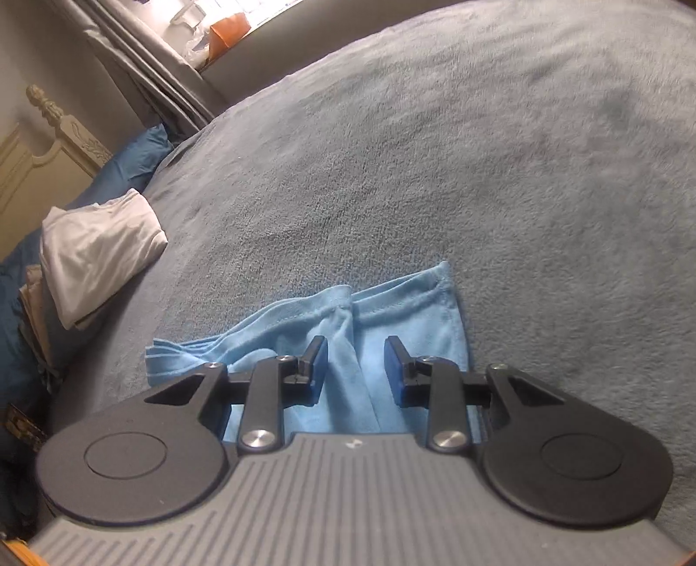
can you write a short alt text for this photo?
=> a robot gripper over a folded light blue cloth on a grey bedspread.
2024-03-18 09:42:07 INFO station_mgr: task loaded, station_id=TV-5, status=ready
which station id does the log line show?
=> the station id is TV-5.
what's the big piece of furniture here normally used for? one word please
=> sleeping
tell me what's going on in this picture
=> a dark two-fingered gripper is held over a light blue folded cloth on a bed with a fuzzy grey cover, with a pale folded cloth, a blue pillow and a cream headboard off to the left.
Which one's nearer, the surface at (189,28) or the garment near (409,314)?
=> The garment near (409,314).
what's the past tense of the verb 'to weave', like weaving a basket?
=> the past tense of weave is wove.
